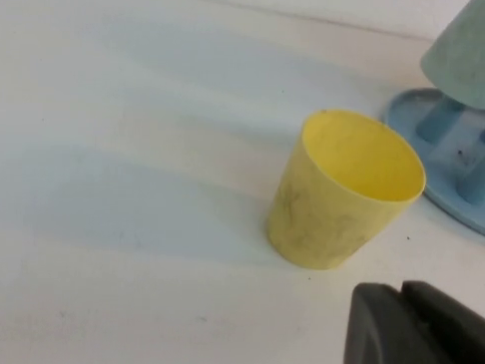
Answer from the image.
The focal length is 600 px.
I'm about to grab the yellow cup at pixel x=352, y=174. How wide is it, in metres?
I'd put it at 0.067 m.
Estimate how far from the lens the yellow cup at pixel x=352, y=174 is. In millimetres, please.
Around 397 mm.
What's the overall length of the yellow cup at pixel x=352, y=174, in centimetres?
About 10.2 cm, I think.
